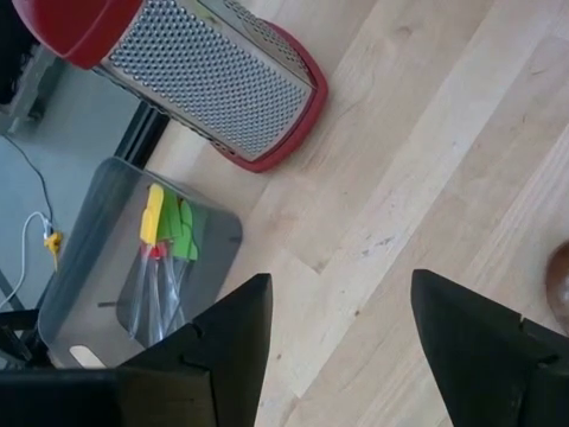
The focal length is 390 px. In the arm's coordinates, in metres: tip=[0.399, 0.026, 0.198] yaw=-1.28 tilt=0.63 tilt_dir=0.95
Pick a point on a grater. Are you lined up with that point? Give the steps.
Grater: at (219, 69)
Going straight down, the gripper lands at: (426, 275)
Error right in the image ~ -0.109 m
Error up in the image ~ 0.134 m
Image right, in the arm's axes = (cos(yaw), sin(yaw)) = (cos(-1.28), sin(-1.28)) = (0.287, -0.958)
Image up, in the arm's axes = (-sin(yaw), cos(yaw)) = (0.958, 0.287)
Move = error right * image right + error up * image up = -0.109 * (0.287, -0.958) + 0.134 * (0.958, 0.287) = (0.097, 0.143) m
New position = tip + move = (0.399, 0.026) + (0.097, 0.143) = (0.496, 0.169) m
Distance to move = sqrt(0.097**2 + 0.143**2) = 0.173 m
Lined up (within 0.02 m)? 0.173 >= 0.02, so no
